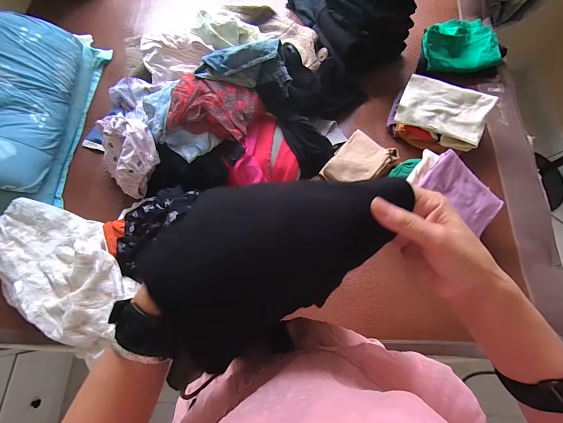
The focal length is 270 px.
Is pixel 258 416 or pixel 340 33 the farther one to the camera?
pixel 340 33

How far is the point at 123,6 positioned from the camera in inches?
44.11

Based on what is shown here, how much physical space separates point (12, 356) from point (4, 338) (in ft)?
0.38

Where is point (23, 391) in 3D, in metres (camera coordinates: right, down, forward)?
(-0.830, 0.581, 0.870)

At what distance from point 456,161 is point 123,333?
75.1 centimetres

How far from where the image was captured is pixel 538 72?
1430mm

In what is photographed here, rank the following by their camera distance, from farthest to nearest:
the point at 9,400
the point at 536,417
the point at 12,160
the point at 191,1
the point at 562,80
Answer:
the point at 562,80 > the point at 191,1 > the point at 9,400 > the point at 12,160 > the point at 536,417

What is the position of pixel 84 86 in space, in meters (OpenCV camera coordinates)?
(-0.690, -0.438, 0.944)

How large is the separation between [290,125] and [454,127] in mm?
470

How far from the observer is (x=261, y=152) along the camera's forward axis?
802mm

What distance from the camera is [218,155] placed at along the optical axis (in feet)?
2.68

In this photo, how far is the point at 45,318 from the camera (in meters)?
0.66

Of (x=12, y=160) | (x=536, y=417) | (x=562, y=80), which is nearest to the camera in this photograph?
(x=536, y=417)

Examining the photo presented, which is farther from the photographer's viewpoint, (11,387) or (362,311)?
(11,387)

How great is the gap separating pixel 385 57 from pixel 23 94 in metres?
1.14

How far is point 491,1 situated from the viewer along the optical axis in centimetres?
105.9

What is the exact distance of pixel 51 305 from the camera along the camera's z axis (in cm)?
68.4

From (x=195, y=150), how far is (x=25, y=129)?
0.51 m

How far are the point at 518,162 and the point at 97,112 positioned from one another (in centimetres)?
142.3

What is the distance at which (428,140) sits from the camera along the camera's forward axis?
2.670ft

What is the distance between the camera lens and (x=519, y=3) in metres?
1.03

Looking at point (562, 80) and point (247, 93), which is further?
point (562, 80)

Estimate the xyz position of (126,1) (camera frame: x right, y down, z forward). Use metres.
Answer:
(-0.647, -0.875, 1.128)
